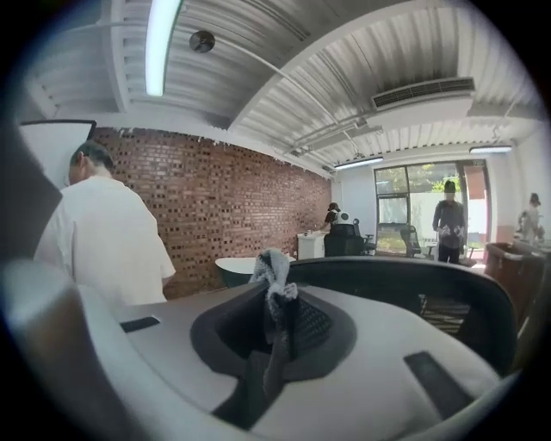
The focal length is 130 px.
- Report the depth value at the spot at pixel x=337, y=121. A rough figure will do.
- Approximately 1.6 meters
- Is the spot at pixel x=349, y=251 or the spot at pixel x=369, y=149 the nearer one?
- The spot at pixel x=349, y=251
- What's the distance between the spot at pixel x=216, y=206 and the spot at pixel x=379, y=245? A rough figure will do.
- Approximately 3.9 meters
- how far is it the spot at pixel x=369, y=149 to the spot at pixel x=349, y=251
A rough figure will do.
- Approximately 2.7 meters
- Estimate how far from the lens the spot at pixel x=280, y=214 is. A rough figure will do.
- Approximately 2.5 meters
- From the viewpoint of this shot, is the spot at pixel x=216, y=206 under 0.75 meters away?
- No
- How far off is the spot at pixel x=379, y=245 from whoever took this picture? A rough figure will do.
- Approximately 2.9 meters
